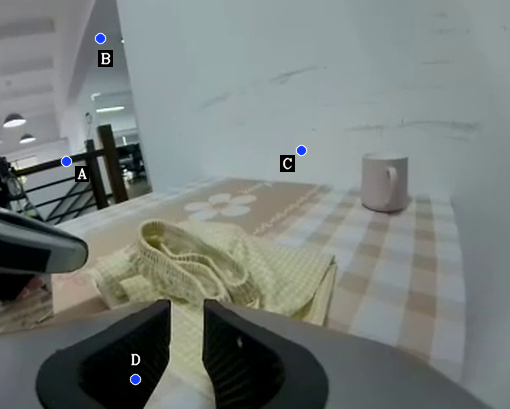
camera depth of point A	5 ft
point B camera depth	5 ft
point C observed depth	2 ft
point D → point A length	8 ft
